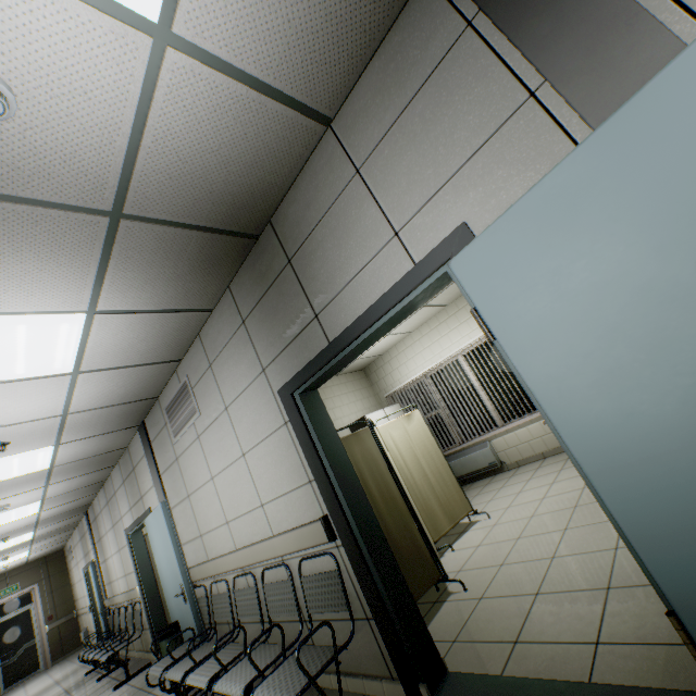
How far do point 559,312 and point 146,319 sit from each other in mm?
3094

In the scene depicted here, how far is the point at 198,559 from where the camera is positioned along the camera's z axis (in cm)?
431

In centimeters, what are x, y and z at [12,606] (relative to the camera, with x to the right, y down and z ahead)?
(-1095, 843, 1136)

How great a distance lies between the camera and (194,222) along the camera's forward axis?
235cm

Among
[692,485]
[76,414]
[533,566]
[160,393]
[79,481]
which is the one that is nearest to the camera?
[692,485]

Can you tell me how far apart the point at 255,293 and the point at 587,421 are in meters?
2.44

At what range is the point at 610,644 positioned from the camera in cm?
187

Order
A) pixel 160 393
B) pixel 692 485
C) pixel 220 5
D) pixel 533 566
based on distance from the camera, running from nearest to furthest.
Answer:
pixel 692 485
pixel 220 5
pixel 533 566
pixel 160 393

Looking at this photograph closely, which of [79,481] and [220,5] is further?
[79,481]

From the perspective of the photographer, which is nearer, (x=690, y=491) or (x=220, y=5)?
(x=690, y=491)

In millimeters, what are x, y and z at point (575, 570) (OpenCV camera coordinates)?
(1726, 1685, 2637)

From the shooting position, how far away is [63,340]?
281 cm

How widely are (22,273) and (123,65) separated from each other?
1422 mm

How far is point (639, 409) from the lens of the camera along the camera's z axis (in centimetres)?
121

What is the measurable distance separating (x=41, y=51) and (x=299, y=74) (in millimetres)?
1078

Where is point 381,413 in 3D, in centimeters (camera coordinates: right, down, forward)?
(70, 139, 734)

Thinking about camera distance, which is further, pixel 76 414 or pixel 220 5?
pixel 76 414

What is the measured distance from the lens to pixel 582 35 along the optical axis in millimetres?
1291

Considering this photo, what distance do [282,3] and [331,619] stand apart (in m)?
3.77

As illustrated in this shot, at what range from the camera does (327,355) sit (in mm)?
2369

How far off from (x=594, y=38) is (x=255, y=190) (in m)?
1.87

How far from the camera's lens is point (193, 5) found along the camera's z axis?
4.59ft

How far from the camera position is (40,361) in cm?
291
